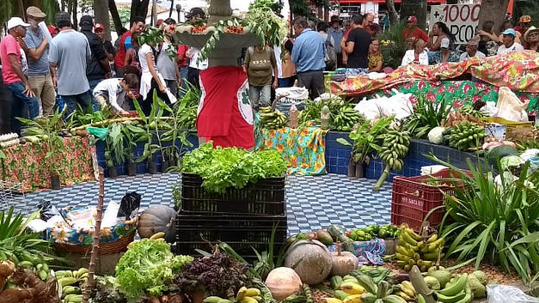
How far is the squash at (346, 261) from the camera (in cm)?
484.8
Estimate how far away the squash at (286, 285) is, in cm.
443.4
